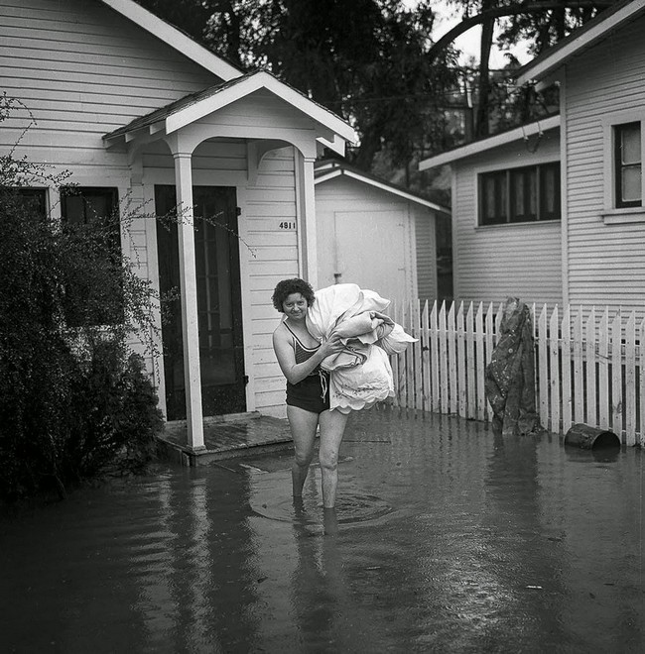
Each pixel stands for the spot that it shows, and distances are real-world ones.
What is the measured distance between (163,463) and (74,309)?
304cm

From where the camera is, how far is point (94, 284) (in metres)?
7.04

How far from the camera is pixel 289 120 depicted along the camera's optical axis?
9.84 m

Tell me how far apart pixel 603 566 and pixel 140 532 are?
3.34 metres

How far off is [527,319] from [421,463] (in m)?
2.50

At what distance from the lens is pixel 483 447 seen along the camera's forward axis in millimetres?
9820

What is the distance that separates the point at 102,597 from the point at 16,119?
19.5 feet

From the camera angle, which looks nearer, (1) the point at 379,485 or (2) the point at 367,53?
(1) the point at 379,485

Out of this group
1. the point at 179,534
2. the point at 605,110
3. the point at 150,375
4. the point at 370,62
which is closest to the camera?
the point at 179,534

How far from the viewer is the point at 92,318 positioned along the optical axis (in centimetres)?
713

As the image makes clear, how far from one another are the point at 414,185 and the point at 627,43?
110ft

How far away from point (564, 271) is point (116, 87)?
339 inches

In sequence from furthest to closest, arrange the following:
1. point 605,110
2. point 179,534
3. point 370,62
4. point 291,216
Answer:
point 370,62, point 605,110, point 291,216, point 179,534

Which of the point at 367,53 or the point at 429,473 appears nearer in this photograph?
the point at 429,473

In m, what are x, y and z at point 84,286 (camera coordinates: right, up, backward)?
(-1.83, 0.31, -6.99)

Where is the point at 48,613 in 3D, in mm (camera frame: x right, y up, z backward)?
(-1557, -1630, -5164)

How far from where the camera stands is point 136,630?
487 centimetres

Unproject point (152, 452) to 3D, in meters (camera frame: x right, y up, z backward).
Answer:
(-1.64, -1.21, -8.79)

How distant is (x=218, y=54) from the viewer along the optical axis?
1045 cm

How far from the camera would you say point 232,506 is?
24.8 ft

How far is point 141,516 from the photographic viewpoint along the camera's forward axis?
7.32 m

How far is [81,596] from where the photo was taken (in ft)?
17.9

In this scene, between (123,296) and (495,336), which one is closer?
(123,296)
